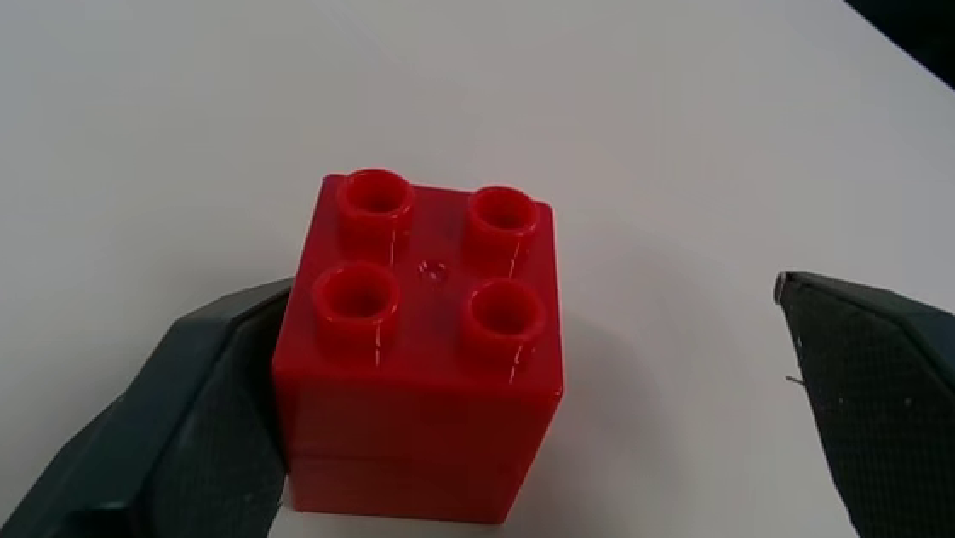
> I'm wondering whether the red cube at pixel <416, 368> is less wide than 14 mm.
No
